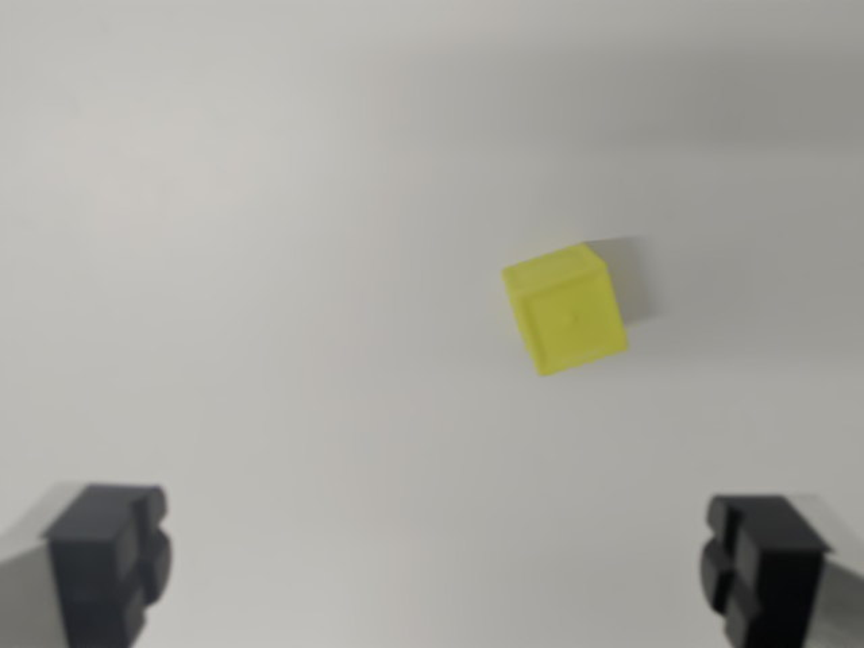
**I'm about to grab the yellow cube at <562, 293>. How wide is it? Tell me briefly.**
For the yellow cube at <562, 293>, the width is 0.055 meters.

